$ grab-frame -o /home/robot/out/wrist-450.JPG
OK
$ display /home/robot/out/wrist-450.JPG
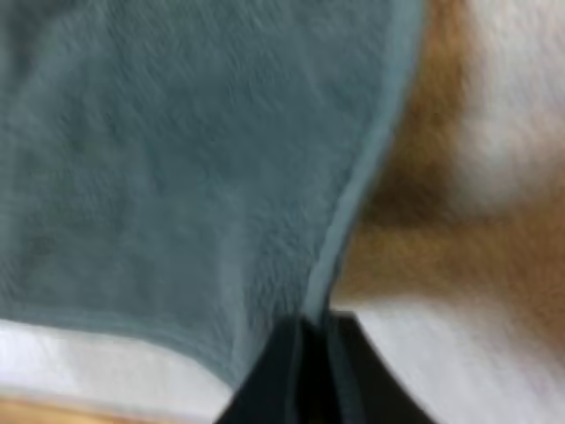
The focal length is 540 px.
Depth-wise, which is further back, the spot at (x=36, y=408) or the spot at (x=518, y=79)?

the spot at (x=36, y=408)

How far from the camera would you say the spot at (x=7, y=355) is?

roughly 341 mm

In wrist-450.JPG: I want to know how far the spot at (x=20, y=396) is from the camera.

roughly 348 mm

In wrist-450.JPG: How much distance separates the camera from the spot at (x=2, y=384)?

roughly 355 mm

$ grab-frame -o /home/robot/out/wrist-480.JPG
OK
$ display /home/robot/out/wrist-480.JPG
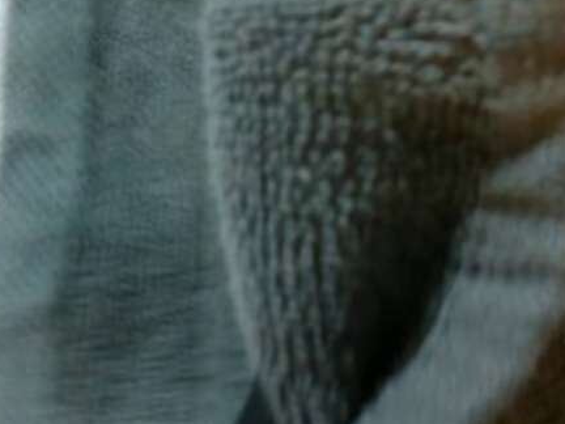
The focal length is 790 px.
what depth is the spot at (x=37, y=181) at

roughly 173 mm

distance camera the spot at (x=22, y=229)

roughly 175 mm

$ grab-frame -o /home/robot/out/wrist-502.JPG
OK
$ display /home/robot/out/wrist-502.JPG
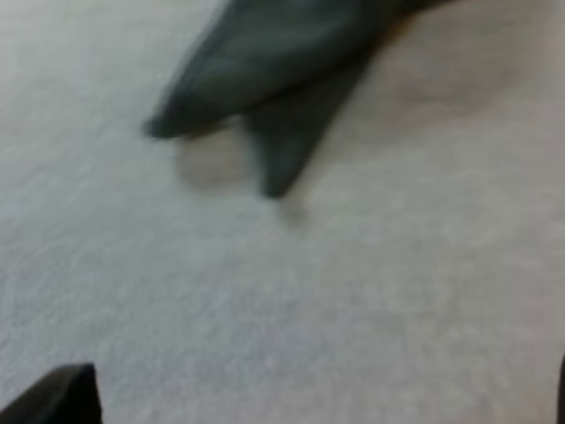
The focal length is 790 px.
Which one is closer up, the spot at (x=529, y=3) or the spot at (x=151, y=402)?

the spot at (x=151, y=402)

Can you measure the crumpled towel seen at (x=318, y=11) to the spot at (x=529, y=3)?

roughly 130 mm

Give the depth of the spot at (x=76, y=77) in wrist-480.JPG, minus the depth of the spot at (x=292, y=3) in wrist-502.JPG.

-297 mm

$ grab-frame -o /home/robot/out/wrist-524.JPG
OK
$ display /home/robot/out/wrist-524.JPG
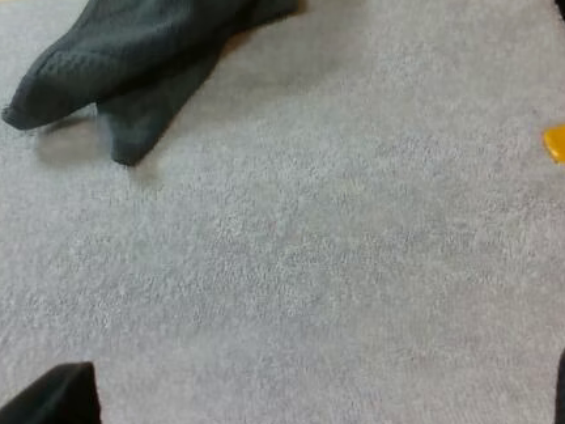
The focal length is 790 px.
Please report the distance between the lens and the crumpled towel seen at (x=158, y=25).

roughly 512 mm

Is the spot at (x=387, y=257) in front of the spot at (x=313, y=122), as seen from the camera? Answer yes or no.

yes

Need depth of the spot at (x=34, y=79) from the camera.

roughly 497 mm

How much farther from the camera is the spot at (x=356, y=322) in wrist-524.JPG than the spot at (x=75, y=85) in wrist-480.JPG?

208 mm

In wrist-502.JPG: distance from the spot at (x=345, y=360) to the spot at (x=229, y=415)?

roughly 64 mm

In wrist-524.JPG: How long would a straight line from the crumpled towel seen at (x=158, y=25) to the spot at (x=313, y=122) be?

roughly 120 mm

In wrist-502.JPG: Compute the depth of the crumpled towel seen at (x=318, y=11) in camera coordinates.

roughly 454 mm

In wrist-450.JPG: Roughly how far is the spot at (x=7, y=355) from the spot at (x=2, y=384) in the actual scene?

roughly 29 mm

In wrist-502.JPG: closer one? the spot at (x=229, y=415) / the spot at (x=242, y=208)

the spot at (x=229, y=415)

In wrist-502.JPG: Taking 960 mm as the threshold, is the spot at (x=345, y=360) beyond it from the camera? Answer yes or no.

no

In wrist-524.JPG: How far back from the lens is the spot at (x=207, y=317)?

roughly 395 mm

